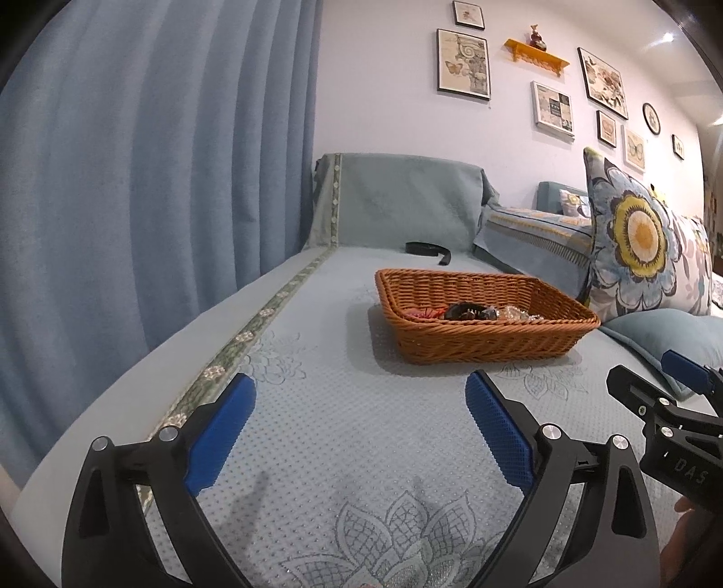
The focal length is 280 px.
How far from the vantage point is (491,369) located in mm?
280

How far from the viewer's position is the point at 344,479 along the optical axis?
6.15 inches

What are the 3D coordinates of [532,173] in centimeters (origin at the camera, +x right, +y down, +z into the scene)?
(97.9, -72.0, 124.5)

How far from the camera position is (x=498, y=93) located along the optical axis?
3.635 feet

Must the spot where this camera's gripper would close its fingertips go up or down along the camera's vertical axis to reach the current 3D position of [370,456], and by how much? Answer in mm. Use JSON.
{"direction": "down", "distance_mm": 77}

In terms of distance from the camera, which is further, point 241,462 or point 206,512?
point 241,462

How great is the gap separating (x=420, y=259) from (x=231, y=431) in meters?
0.91

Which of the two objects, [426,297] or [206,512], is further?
[426,297]

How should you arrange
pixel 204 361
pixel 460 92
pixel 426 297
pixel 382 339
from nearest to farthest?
pixel 204 361 → pixel 382 339 → pixel 426 297 → pixel 460 92

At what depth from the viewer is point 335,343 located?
0.34 metres

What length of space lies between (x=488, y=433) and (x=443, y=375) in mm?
199

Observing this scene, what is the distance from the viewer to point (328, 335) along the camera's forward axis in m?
0.36

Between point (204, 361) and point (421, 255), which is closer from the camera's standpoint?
point (204, 361)

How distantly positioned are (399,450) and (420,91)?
158.7cm

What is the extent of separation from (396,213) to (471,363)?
3.311 ft

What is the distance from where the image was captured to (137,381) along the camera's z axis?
0.774 ft

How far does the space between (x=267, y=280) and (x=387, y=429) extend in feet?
1.75

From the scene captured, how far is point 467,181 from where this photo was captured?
116.8cm

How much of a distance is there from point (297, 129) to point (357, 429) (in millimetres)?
1234

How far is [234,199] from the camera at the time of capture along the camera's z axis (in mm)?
689

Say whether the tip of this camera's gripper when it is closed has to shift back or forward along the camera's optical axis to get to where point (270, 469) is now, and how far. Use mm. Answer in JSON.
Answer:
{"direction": "forward", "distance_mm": 29}

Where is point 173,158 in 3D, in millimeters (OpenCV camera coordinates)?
(-347, -260, 380)

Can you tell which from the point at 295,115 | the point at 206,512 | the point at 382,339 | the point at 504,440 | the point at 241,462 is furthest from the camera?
the point at 295,115

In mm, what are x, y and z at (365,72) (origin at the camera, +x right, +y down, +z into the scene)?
(25, -1224, 1135)

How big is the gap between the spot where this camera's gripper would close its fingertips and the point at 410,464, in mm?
96

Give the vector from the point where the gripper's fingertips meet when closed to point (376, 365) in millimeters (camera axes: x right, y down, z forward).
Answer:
(16, 36, 161)

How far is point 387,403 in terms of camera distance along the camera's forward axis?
23.3 cm
